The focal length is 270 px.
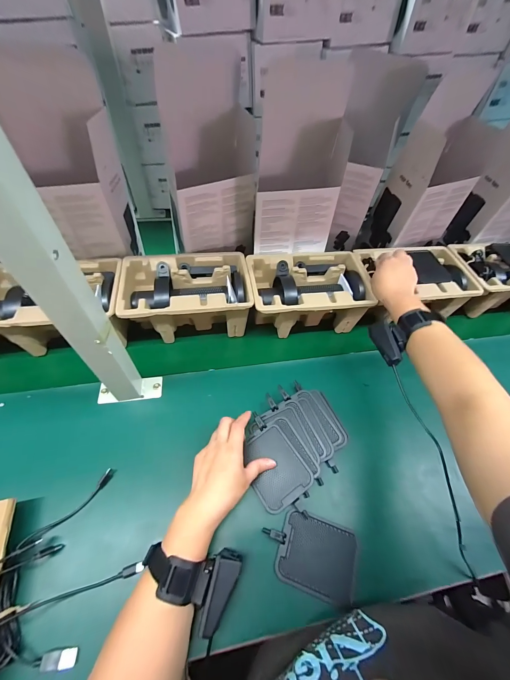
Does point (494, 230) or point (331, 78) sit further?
point (494, 230)

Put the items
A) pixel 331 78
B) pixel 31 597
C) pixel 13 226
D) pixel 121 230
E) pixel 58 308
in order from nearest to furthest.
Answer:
1. pixel 13 226
2. pixel 58 308
3. pixel 31 597
4. pixel 121 230
5. pixel 331 78

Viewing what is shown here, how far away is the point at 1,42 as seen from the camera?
18.74 inches

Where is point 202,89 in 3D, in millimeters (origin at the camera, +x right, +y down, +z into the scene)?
(-88, -420, 450)

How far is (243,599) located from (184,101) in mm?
726

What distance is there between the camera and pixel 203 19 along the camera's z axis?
49.4 centimetres

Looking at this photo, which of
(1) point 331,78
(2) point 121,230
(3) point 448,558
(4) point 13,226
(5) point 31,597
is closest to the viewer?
(4) point 13,226

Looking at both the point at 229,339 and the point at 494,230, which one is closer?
the point at 229,339

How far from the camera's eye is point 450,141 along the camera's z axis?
606mm

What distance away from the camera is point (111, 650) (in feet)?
0.83

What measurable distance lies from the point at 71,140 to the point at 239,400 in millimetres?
519

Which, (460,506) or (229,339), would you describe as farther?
(229,339)

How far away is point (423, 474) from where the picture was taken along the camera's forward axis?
0.40 meters

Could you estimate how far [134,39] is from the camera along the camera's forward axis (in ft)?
1.72

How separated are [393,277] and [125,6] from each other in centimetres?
71.0

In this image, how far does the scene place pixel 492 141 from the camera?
549 mm

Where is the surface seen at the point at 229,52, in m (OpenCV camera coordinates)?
(-0.041, -0.459, 0.428)

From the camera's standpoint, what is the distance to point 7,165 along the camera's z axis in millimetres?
181

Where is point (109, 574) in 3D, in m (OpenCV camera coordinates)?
(-0.176, 0.282, 0.323)

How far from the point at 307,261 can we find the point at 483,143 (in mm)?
448

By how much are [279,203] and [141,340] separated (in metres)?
0.37

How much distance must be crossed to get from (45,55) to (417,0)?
2.378 feet

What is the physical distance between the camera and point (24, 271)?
0.23m
